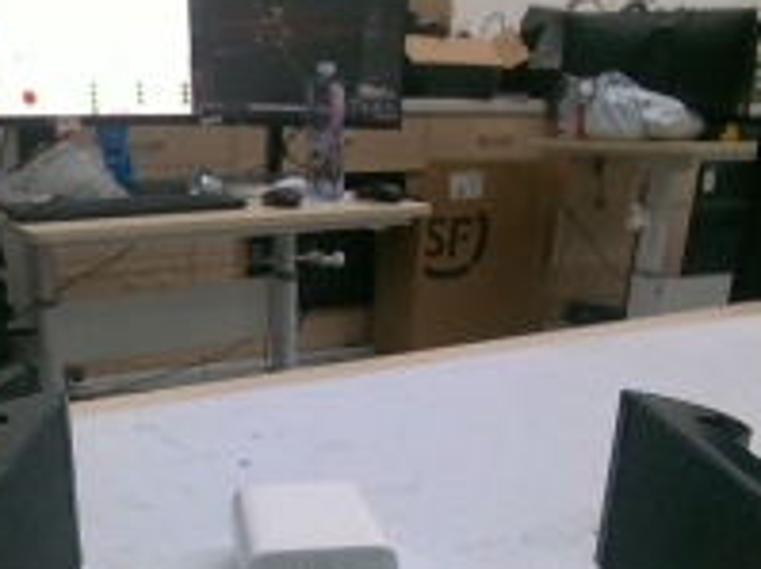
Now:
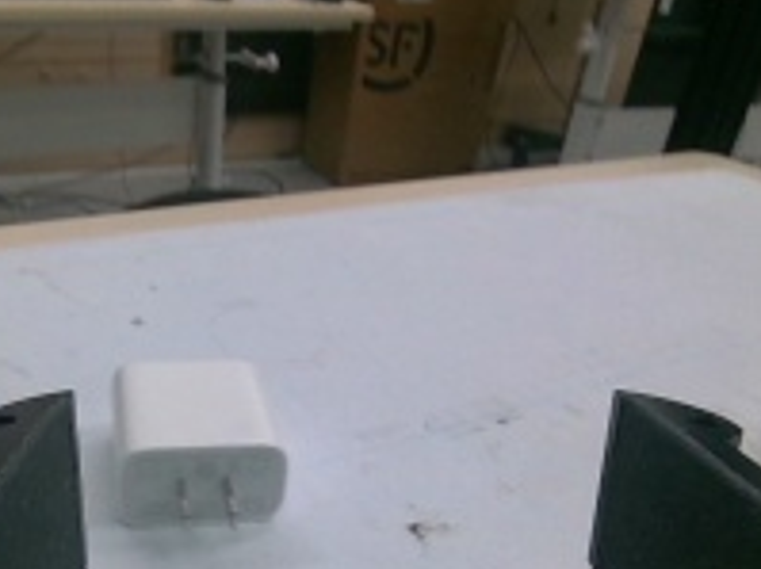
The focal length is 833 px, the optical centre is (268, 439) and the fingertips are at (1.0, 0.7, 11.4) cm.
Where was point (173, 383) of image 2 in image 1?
[286, 500]
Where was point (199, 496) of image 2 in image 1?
out of view
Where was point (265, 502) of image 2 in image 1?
out of view
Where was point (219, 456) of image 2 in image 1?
[335, 558]
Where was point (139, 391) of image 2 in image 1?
[255, 507]
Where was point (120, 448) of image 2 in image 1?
[243, 558]
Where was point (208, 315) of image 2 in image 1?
[308, 455]
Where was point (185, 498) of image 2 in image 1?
out of view
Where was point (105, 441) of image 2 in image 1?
[229, 558]
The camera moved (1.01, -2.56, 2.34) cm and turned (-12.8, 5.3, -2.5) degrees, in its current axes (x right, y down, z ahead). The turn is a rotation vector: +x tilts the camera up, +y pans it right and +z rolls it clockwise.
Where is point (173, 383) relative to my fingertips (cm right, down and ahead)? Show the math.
Same point in image 1: (286, 500)
Lens distortion: small
With the camera's turn undone = (286, 500) rotated by (12.8, -5.3, 2.5) degrees = (210, 312)
Disparity in y = 312 - 383 = -71 px
Pixels from centre = 312 - 439 = -127 px
Depth = (focal length * move down - pixels from centre * move ahead) / disparity = (833 * (-2.56) - (-127) * 2.34) / (-71) = (-2132.48 - (-297.18)) / (-71) = -1835.3 / (-71) = 25.8 cm
Right of the camera = (x - centre x) * depth / focal length = (173 - 268) * 25.8 / 833 = -2.9 cm
Down from the camera = (y - centre y) * depth / focal length = (383 - 439) * 25.8 / 833 = -1.7 cm
From the fingertips = (right, down, depth) - fingertips = (-2.9, -1.7, 25.8) - (1.0, 0.7, 11.4) = (-3.9, -2.4, 14.4) cm
Between the fingers? no
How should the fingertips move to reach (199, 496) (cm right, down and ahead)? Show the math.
Same point in image 1: out of view, so can't triangulate
Estimated depth ≈ 23.5 cm
Right of the camera = (x - centre x) * depth / focal length = (199 - 268) * 23.5 / 833 = -1.9 cm
Down from the camera = (y - centre y) * depth / focal length = (496 - 439) * 23.5 / 833 = 1.6 cm
From the fingertips = (right, down, depth) - fingertips = (-1.9, 1.6, 23.5) - (1.0, 0.7, 11.4) = (-2.9, 0.9, 12.1) cm
Between the fingers? no
